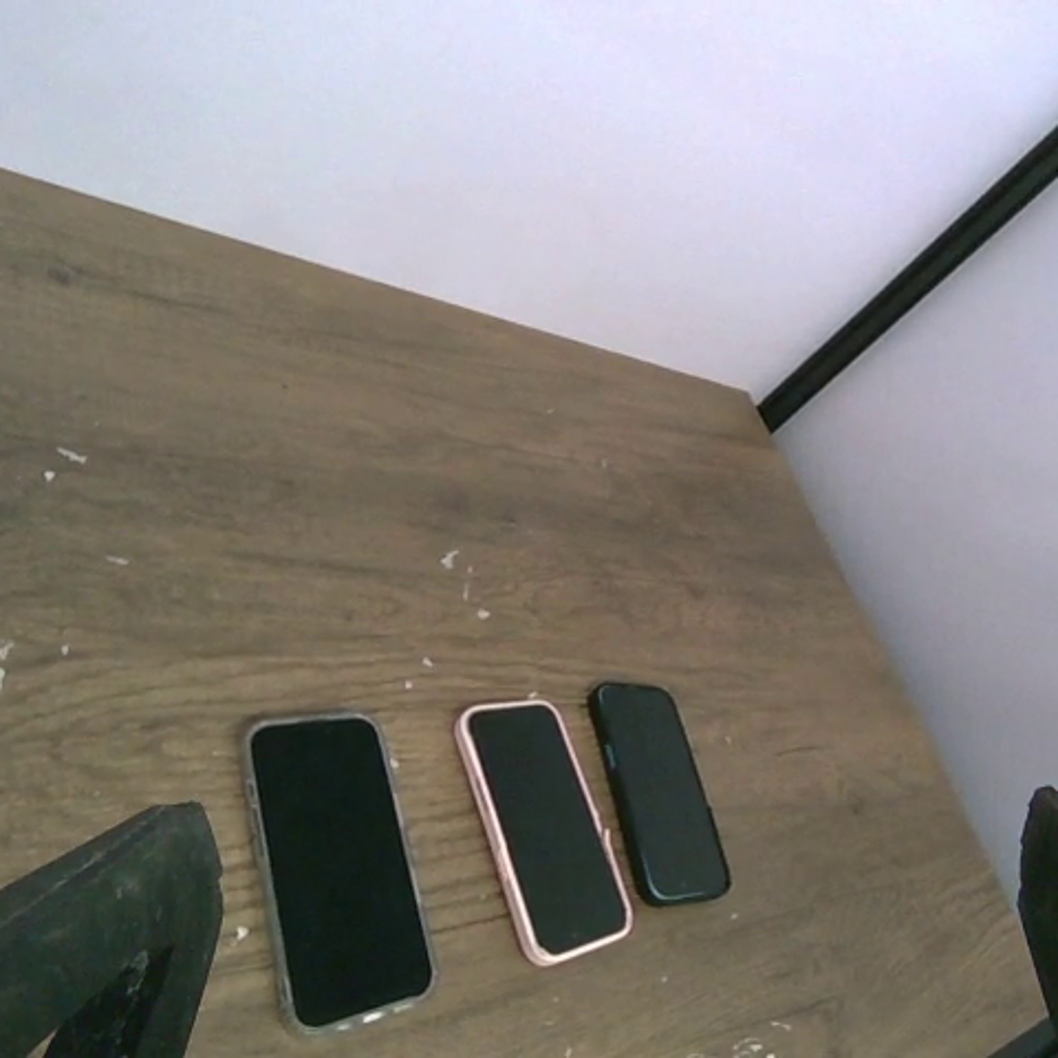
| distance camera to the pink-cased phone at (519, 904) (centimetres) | 47.1 |
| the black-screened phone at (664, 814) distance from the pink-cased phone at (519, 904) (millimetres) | 133 |
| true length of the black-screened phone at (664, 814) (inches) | 5.9 |
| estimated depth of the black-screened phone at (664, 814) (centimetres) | 57.1 |
